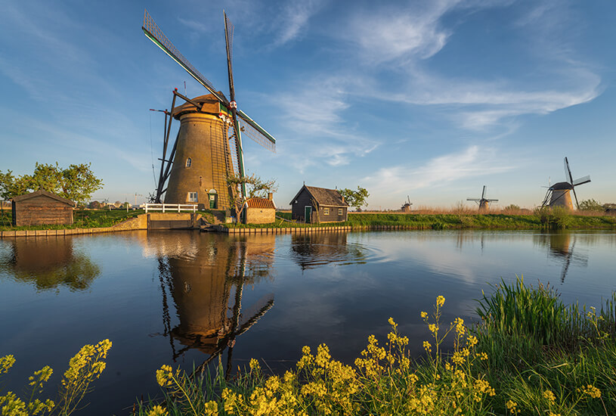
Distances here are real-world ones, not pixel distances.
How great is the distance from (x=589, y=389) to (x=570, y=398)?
85 centimetres

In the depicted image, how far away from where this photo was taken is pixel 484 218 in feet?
153

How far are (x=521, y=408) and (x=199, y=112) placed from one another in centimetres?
3383

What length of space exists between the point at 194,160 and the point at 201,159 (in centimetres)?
74

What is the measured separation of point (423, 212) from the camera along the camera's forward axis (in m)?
52.4

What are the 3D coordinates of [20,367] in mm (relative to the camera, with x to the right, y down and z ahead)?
(-4924, 2728, 4461)

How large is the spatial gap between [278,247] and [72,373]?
1558 cm

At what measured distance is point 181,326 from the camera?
6.02 metres

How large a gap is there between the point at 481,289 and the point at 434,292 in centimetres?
181

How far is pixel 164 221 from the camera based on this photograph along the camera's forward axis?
90.3 ft

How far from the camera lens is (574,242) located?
23.2 meters

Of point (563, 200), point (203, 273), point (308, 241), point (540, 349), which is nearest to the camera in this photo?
point (540, 349)

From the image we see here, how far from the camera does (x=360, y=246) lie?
63.4 feet

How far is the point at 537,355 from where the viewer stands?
440 centimetres

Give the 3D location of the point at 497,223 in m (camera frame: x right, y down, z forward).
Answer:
(32.60, 2.66, 44.72)

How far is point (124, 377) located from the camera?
168 inches

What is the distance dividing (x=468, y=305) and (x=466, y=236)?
24.1 m

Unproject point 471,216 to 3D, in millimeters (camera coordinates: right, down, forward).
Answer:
(28940, 1541, 46125)

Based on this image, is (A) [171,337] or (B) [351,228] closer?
(A) [171,337]

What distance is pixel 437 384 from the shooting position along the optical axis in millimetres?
3412

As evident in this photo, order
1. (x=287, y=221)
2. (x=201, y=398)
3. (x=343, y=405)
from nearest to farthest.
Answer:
(x=343, y=405), (x=201, y=398), (x=287, y=221)

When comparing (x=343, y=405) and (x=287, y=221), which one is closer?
(x=343, y=405)

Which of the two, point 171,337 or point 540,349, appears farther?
point 171,337
